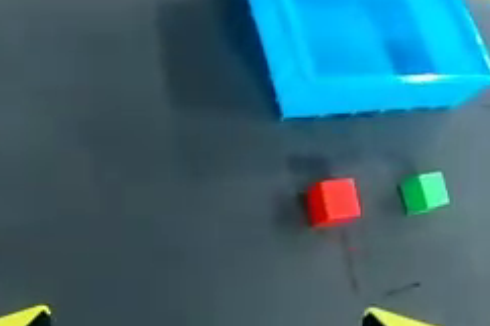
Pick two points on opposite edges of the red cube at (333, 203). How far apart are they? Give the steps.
Actual size ≈ 4.5 cm
Opposite edges: (302, 203), (359, 203)
Apparent size = 359 - 302 = 57 px
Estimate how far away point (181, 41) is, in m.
0.37
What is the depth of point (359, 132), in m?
0.37
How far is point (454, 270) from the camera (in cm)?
33.8
